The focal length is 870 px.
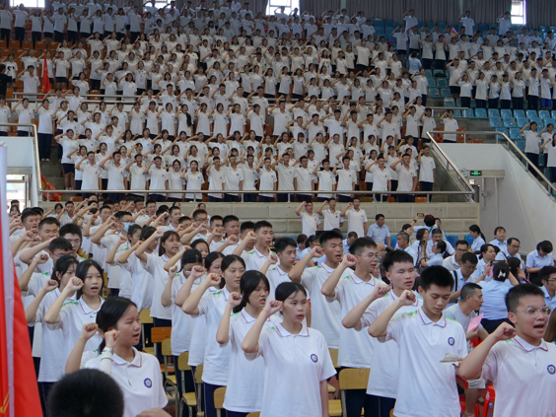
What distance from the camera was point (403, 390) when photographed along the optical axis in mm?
5699

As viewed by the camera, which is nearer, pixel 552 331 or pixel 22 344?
pixel 22 344

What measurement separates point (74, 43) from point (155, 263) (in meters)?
16.0

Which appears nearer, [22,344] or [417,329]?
[22,344]

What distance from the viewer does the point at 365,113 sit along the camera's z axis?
21.6m

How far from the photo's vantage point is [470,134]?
23349 mm

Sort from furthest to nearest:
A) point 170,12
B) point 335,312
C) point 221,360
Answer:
point 170,12, point 335,312, point 221,360

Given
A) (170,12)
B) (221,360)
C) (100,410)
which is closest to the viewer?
(100,410)

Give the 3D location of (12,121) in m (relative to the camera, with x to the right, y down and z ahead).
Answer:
(-5.94, -1.95, 18.96)

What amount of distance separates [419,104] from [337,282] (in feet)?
56.9

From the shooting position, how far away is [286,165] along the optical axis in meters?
18.9

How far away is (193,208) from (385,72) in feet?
32.0

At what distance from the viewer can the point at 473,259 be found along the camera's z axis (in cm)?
1050

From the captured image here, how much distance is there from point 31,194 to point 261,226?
8723 mm

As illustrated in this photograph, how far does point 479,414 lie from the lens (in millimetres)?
9522

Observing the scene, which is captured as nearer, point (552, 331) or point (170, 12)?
point (552, 331)

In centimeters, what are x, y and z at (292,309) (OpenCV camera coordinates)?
(8, 61, 535)

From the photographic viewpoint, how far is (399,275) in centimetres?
612

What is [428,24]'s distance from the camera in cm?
3251

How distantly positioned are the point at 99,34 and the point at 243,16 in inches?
178

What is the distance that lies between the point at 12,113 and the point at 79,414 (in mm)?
17947

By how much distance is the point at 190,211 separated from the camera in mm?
15892

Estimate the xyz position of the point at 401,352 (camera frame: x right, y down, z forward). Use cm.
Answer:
(77, 91, 575)
